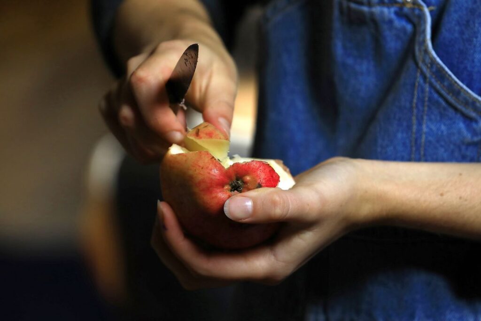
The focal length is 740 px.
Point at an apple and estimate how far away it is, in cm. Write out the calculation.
Location: (214, 185)
Edges: (174, 144), (266, 238)
Size in pixels = √((266 - 174)² + (238 - 144)²) = 132 px
Physical size ≈ 8.3 cm
Distance = focal length · physical size / size in pixels = 740 · 8.3 / 132 = 46.5 cm
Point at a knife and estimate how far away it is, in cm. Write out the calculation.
Location: (182, 78)
Edges: (172, 111), (193, 43)
Size in pixels = √((193 - 172)² + (111 - 43)²) = 71 px
Physical size ≈ 4.5 cm
Distance = focal length · physical size / size in pixels = 740 · 4.5 / 71 = 46.9 cm
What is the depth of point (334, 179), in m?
0.462
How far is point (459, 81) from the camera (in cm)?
49.8
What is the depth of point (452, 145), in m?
0.509
